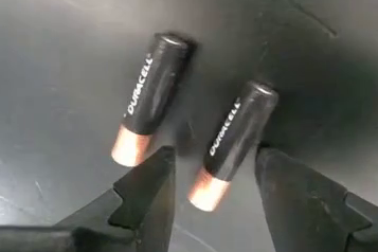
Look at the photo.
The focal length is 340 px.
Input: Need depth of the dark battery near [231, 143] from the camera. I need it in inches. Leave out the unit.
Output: 4.2
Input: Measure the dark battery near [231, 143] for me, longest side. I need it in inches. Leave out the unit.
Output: 1.8
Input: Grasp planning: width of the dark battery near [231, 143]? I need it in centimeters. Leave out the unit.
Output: 1.1
